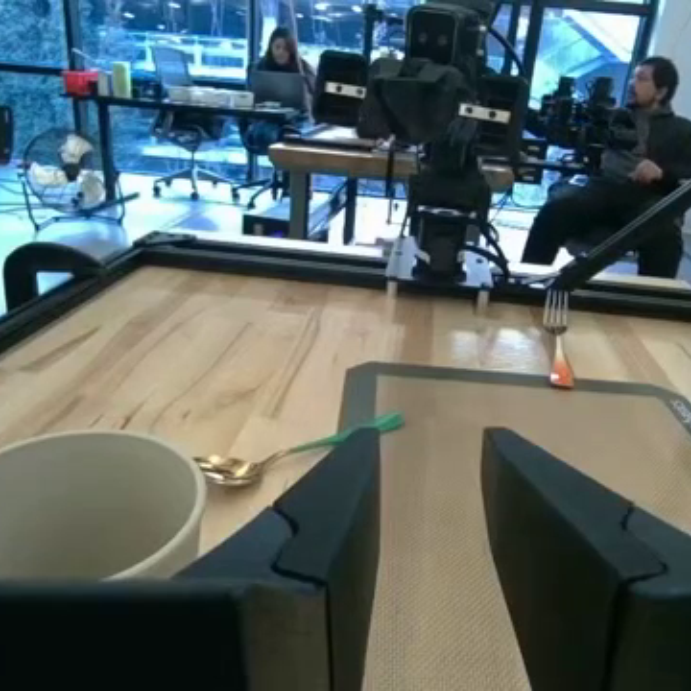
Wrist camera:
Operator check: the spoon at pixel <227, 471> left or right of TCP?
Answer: left
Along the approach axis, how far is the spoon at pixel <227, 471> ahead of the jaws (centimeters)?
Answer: 24.7
